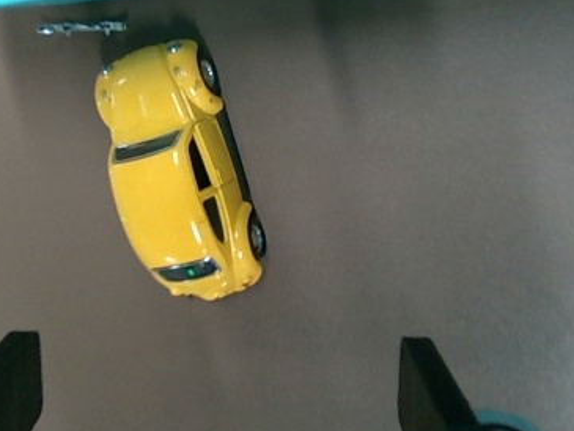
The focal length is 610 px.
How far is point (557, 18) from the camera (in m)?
0.21
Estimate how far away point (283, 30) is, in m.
0.24
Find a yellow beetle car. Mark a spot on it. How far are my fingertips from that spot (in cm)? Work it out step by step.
Where the fingertips would meet: pixel (221, 371), depth ≈ 16.4 cm
Yellow beetle car: pixel (176, 172), depth ≈ 22.7 cm
Forward = object depth − fingertip depth = 22.7 − 16.4 = 6.3 cm
Right of the fingertips ≈ -2.0 cm
Down from the fingertips ≈ -5.0 cm
Distance = √(forward² + right² + down²) = √(6.3² + (-2.0)² + (-5.0)²) = 8.3 cm
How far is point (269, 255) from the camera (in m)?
0.26
